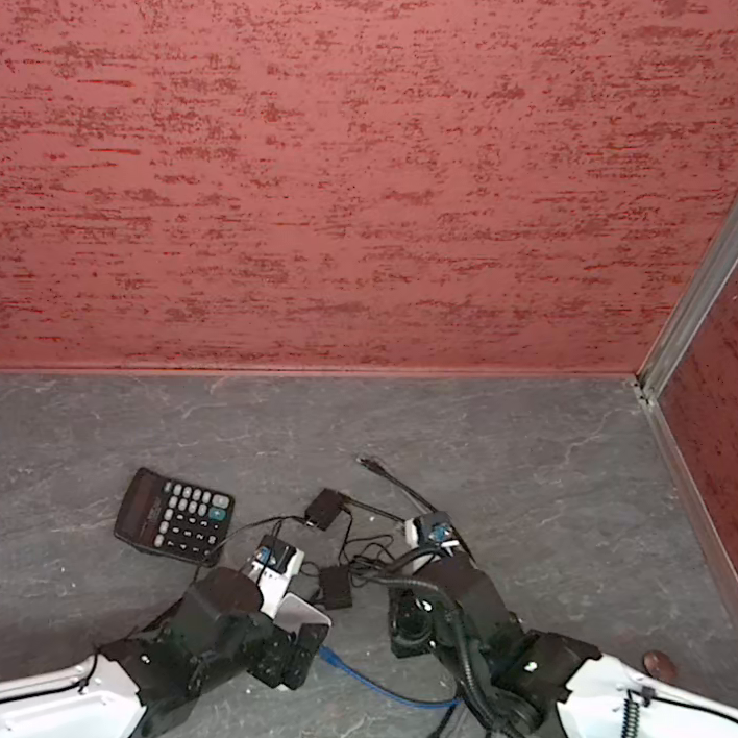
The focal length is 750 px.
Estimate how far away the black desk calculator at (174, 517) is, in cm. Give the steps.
Opposite edges: (162, 556), (186, 478)
Real size ≈ 11.7 cm
Size in pixels = √((186 − 162)² + (556 − 478)²) = 82 px
Depth = focal length × real size / size in pixels = 750 × 11.7 / 82 = 107.0 cm
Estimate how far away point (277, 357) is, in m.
1.256
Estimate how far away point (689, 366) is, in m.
1.199
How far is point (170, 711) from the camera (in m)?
0.638
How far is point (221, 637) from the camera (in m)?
0.669
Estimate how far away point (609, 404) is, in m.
1.214
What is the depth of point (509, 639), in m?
0.658
